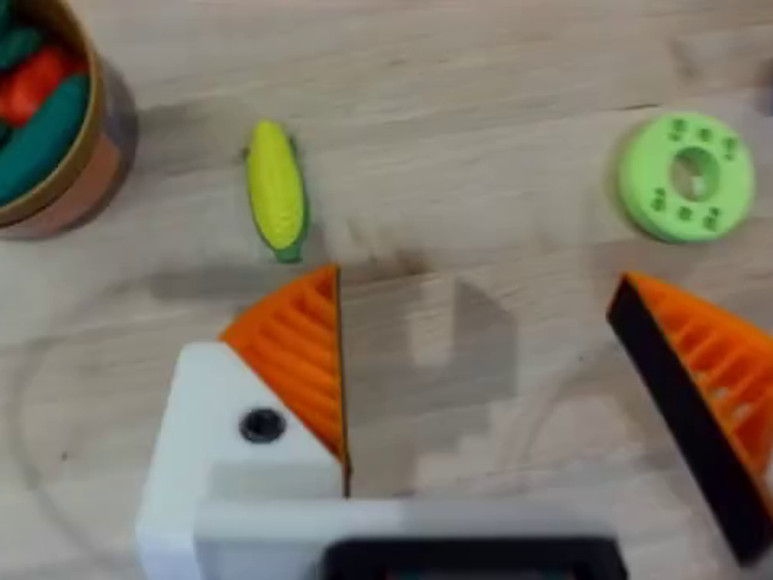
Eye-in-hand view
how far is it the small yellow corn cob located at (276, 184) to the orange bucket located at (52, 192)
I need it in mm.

129 mm

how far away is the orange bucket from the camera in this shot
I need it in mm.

310 mm

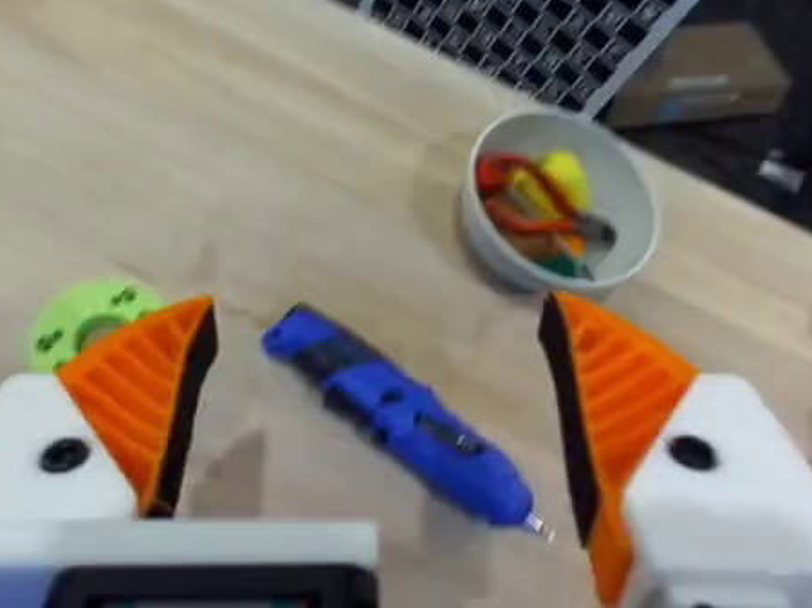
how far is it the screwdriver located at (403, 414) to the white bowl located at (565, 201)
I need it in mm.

206 mm

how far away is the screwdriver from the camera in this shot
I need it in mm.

420 mm

